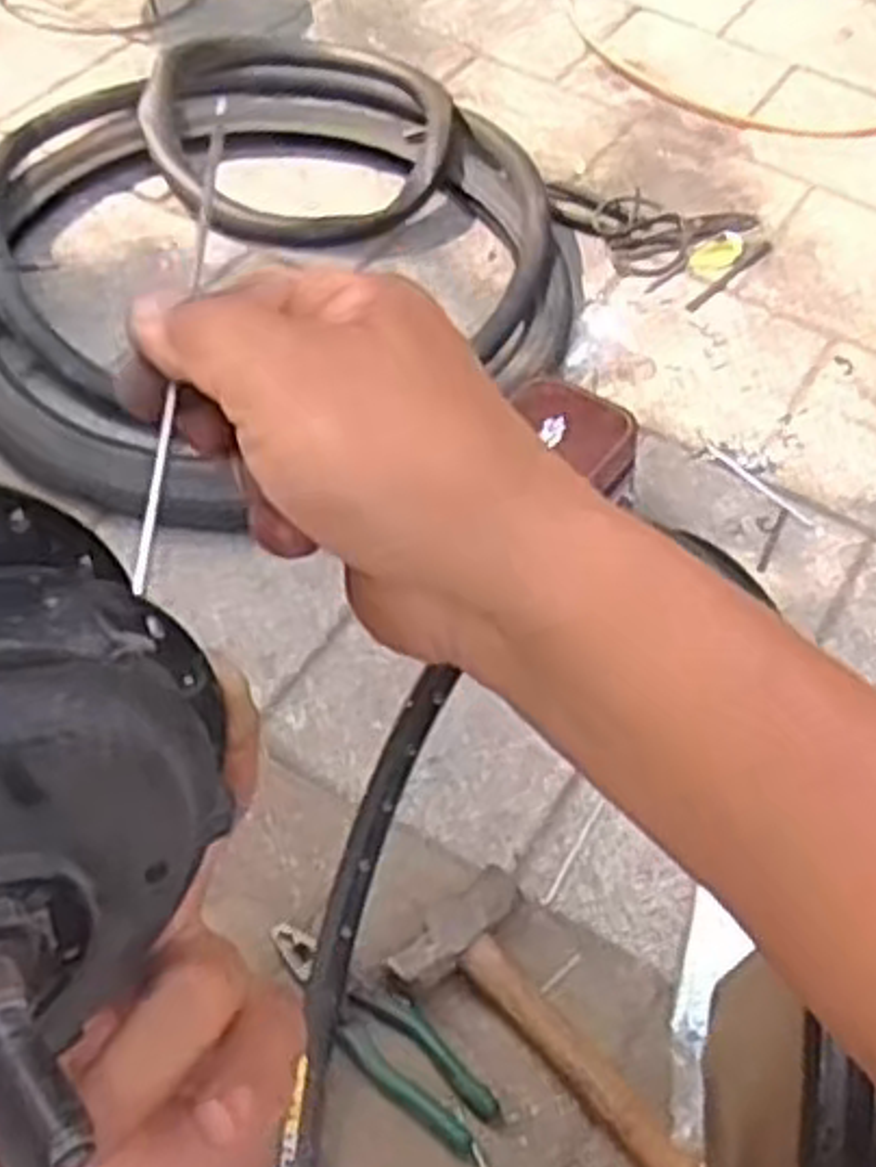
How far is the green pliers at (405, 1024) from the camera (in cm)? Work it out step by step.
Edge pixels: (272, 934), (473, 1136)
Actual span across the view ≈ 20.4 cm
Apparent span = √((473 - 272)² + (1136 - 934)²) = 285 px
Focal length ≈ 1270 px
Distance = focal length × actual span / apparent span = 1270 × 20.4 / 285 = 90.9 cm
